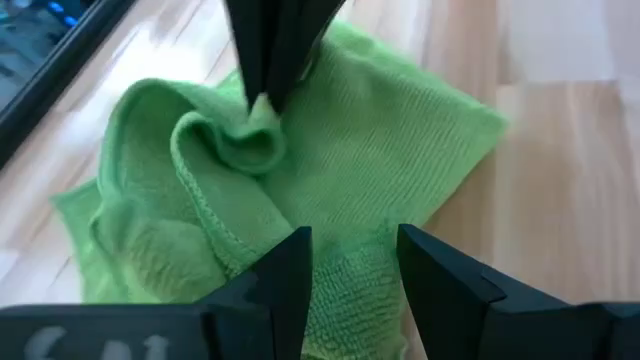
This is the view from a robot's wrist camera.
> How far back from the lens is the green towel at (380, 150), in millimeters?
~136 mm
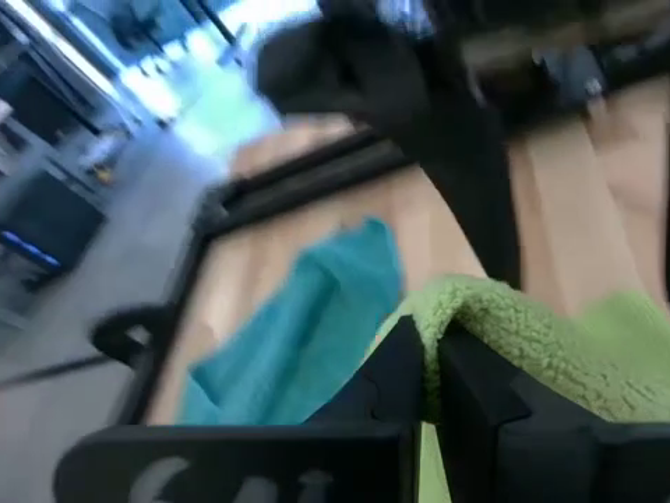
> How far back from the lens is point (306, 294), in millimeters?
~364 mm
